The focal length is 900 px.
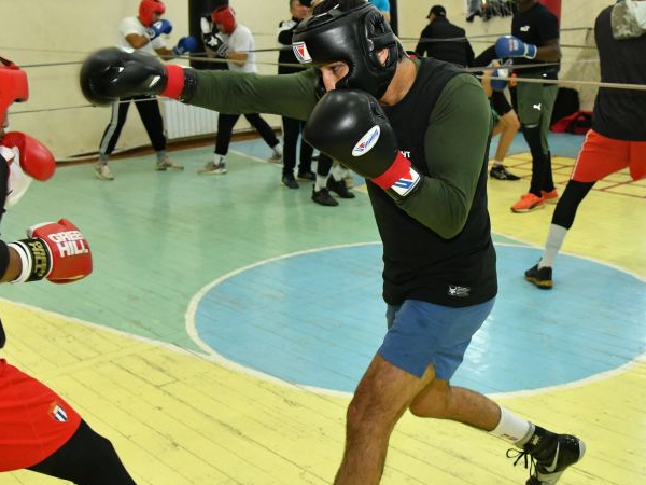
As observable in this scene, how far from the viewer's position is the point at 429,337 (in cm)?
239

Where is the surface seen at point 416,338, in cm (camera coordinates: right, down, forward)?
(25, 25, 238)

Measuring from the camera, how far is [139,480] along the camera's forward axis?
3186 millimetres

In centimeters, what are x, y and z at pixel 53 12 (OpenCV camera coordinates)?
(-275, -235, 932)

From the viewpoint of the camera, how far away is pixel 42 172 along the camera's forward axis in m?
2.25

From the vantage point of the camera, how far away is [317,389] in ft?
12.6

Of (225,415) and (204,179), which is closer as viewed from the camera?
(225,415)

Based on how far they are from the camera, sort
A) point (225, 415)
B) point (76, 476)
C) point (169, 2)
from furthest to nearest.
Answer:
1. point (169, 2)
2. point (225, 415)
3. point (76, 476)

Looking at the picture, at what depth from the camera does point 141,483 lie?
3164 millimetres

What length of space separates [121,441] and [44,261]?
4.99 feet

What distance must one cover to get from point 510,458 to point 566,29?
27.9 feet

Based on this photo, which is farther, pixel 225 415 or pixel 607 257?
pixel 607 257

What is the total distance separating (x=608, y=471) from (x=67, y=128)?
7.77 meters

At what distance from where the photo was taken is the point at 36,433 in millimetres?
2075

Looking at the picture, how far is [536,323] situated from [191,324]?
1.76 meters

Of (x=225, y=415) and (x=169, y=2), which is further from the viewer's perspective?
(x=169, y=2)

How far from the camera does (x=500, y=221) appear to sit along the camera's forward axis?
21.7ft

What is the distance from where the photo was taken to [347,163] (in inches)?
79.0

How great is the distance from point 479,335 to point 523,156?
199 inches

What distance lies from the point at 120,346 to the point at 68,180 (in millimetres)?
4488

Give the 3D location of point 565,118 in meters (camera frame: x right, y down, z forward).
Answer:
(2.86, -1.46, 10.44)

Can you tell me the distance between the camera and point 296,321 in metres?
4.68

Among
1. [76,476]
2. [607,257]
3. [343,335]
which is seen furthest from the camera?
[607,257]
